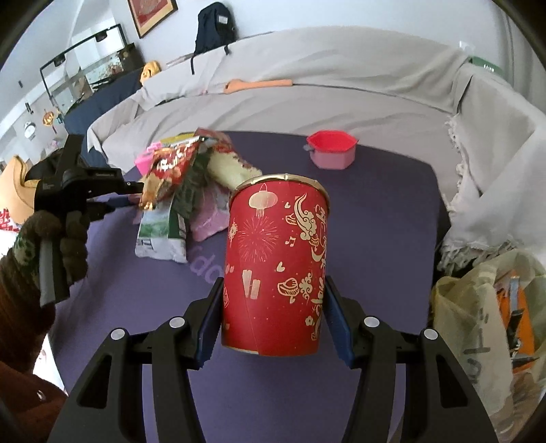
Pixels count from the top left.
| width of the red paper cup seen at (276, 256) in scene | 5.0 cm |
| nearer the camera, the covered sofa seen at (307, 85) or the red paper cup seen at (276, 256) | The red paper cup |
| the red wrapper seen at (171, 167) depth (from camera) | 20.0 cm |
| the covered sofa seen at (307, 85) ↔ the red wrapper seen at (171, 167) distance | 75.1 cm |
